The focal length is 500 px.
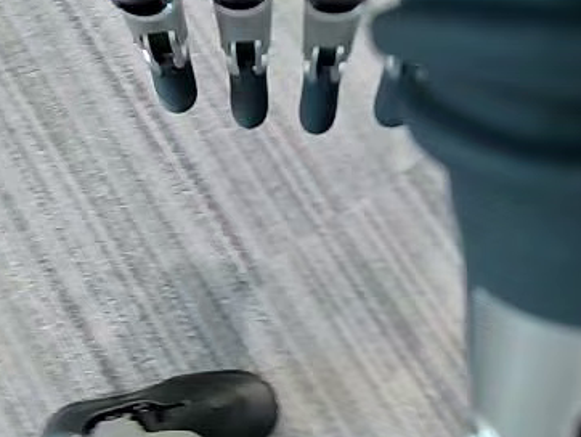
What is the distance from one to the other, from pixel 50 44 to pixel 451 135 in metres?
0.49

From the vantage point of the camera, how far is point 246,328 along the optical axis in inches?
17.31

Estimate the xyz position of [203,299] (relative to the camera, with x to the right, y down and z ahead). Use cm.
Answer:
(-7.4, 6.9, 44.0)

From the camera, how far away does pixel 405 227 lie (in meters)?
0.47

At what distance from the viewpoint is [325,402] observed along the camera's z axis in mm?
436

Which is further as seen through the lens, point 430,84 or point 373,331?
point 373,331

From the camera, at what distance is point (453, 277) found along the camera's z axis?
0.47 meters

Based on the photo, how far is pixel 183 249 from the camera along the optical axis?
44.6cm

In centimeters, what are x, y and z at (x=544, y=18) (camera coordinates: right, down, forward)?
(2.4, -1.9, 4.5)

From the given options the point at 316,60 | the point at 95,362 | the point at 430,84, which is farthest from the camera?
the point at 95,362

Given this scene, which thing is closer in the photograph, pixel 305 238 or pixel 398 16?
pixel 398 16

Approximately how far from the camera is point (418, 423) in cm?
44.2

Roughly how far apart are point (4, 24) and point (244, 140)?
23.6cm

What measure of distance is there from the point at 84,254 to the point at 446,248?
1.063 ft

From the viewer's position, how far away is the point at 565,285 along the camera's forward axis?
60mm

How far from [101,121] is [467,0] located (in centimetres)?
45.3

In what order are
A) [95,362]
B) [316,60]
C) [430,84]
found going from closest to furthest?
[430,84]
[316,60]
[95,362]

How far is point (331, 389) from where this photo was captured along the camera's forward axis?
43.8 centimetres

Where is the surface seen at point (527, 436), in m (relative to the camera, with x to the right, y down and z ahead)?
(0.040, 0.036, 0.084)

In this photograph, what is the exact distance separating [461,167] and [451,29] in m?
0.02

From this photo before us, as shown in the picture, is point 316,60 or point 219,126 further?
point 219,126

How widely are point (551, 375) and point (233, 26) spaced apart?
13.5cm

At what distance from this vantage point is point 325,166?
0.47m
